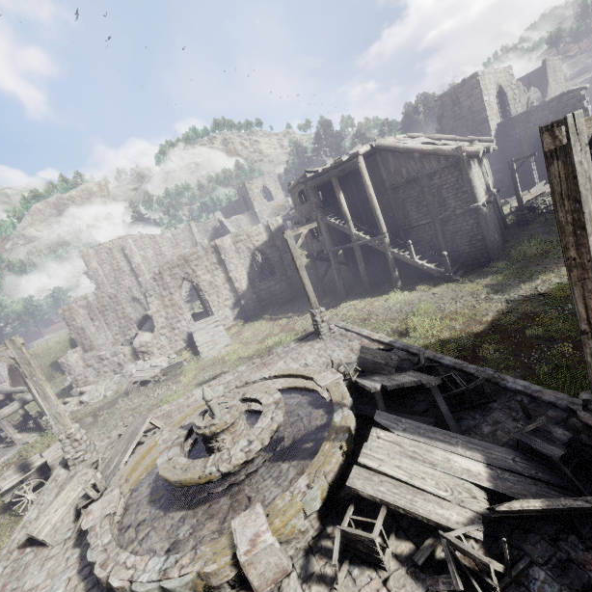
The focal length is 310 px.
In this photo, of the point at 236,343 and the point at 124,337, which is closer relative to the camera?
the point at 236,343

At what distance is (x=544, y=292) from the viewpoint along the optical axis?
13073 mm

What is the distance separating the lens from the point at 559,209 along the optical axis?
3.62m

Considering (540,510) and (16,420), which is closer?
(540,510)

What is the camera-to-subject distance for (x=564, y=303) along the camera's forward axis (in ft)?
38.7

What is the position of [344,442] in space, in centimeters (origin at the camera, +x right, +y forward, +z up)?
(92, 585, -276)

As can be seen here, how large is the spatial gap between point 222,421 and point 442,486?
446 centimetres

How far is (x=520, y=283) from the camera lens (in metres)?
14.6

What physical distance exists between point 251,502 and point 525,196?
27868 mm

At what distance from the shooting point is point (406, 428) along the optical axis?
536cm

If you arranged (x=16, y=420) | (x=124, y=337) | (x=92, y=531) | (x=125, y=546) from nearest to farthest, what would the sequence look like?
1. (x=125, y=546)
2. (x=92, y=531)
3. (x=16, y=420)
4. (x=124, y=337)

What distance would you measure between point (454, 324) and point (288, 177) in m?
72.7

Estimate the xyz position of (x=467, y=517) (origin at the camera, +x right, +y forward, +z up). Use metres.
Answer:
(2.33, 4.22, -3.01)

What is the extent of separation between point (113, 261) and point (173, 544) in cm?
4359

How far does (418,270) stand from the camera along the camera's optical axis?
21.7m

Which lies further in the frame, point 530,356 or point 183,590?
point 530,356

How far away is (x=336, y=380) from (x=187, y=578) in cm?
478

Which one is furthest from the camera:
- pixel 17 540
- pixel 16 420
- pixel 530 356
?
pixel 16 420

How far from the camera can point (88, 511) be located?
6.68 m

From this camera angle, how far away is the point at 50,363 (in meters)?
31.0

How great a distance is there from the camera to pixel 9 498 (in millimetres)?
12013

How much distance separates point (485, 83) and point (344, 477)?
33602mm

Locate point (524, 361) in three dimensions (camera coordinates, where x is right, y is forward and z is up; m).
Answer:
(7.09, 9.54, -2.01)
